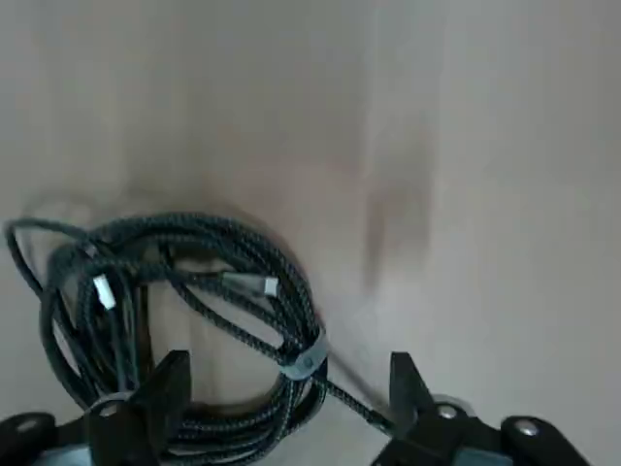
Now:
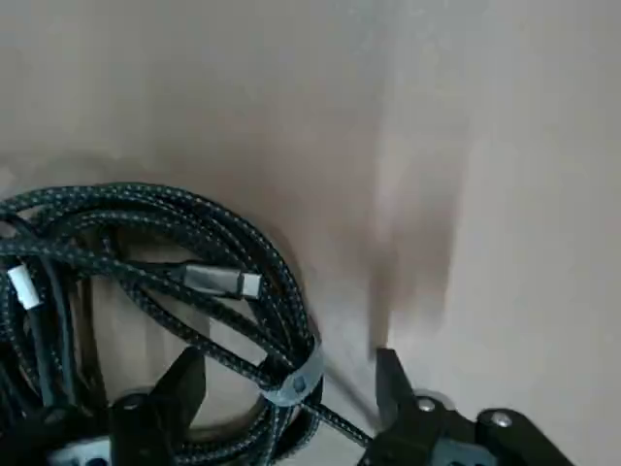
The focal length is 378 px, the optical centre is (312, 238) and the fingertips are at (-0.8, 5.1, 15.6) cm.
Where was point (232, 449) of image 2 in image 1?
[257, 419]
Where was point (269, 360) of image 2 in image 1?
[285, 343]
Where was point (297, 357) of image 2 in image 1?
[306, 341]
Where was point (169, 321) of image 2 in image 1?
[208, 314]
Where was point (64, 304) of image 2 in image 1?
[132, 303]
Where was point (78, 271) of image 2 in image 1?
[142, 278]
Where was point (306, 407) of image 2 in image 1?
[314, 380]
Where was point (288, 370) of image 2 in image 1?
[300, 350]
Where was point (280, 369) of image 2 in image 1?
[294, 350]
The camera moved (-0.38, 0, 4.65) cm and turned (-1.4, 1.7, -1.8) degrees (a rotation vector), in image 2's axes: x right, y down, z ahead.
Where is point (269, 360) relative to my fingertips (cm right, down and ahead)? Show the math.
Match in image 1: (285, 343)
Lens distortion: small
Without the rotation = (285, 343) rotated by (1.4, -1.7, 1.8) degrees = (271, 332)
Shift in y = 332 - 360 = -28 px
Pixels from centre = 332 - 238 = 94 px
Depth = (focal length · move down - pixels from centre · move ahead) / shift = (378 · 0 - 94 · 4.65) / (-28) = (0 - 437.1) / (-28) = -437.1 / (-28) = 15.6 cm
Right of the camera = (x - centre x) · depth / focal length = (269 - 312) · 15.6 / 378 = -1.8 cm
Down from the camera = (y - centre y) · depth / focal length = (360 - 238) · 15.6 / 378 = 5.0 cm
From the fingertips = (right, down, depth) - fingertips = (-1.8, 5.0, 15.6) - (-0.8, 5.1, 15.6) = (-1.0, -0.1, 0.0) cm
Between the fingers? yes
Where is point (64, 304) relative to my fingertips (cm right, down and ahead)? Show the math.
Match in image 1: (132, 303)
Lens distortion: small
Without the rotation = (132, 303) rotated by (1.4, -1.7, 1.8) degrees = (117, 289)
Shift in x = 117 - 64 = 53 px
Pixels from centre = 117 - 312 = -195 px
Depth = (focal length · move right - pixels from centre · move ahead) / shift = (378 · (-0.38) - (-195) · 4.65) / 53 = (-143.64 - (-906.75)) / 53 = 763.11 / 53 = 14.4 cm
Right of the camera ≈ -9.6 cm
Down from the camera ≈ 2.5 cm
From the fingertips = (right, down, depth) - fingertips = (-9.6, 2.5, 14.4) - (-0.8, 5.1, 15.6) = (-8.8, -2.6, -1.2) cm
Between the fingers? no
